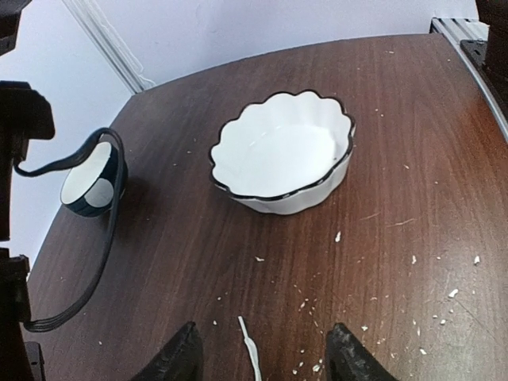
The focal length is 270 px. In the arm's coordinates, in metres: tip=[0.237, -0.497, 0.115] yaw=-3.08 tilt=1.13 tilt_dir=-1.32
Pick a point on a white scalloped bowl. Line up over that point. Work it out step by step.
White scalloped bowl: pixel (279, 158)
Spot straight below the gripper: (313, 354)
Gap right in the picture ≈ -0.015 m
Gap up in the picture ≈ 0.184 m
Picture right, in the arm's axes = (cos(yaw), sin(yaw)) = (cos(-3.08), sin(-3.08)) = (-0.998, -0.062)
Picture up, in the arm's axes = (-sin(yaw), cos(yaw)) = (0.062, -0.998)
Move = gap right × picture right + gap up × picture up = -0.015 × (-0.998, -0.062) + 0.184 × (0.062, -0.998) = (0.026, -0.183) m
Target = tip + move = (0.237, -0.497) + (0.026, -0.183) = (0.263, -0.680) m
Distance to move = √(0.026² + (-0.183)²) = 0.185 m
Lined up to begin with (within 0.02 m)? 0.185 ≥ 0.02, so no
